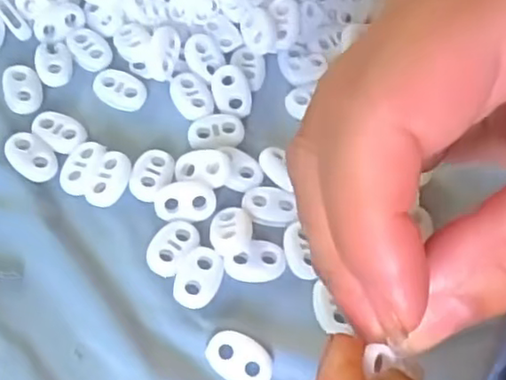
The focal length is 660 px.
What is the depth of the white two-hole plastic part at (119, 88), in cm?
26.8
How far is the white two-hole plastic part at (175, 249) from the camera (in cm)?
23.3
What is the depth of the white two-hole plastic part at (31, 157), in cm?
24.9
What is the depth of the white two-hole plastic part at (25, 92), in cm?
26.5
